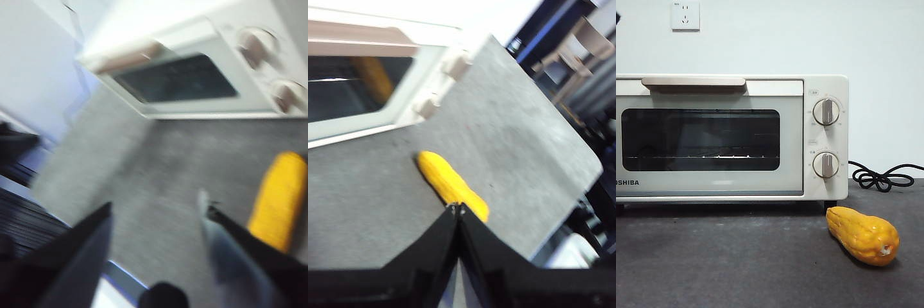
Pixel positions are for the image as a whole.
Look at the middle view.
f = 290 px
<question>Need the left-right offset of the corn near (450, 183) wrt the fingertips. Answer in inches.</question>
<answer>My estimate is 0.5 inches left.</answer>
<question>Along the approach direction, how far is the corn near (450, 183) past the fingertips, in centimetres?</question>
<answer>25.9 centimetres from the fingertips.</answer>
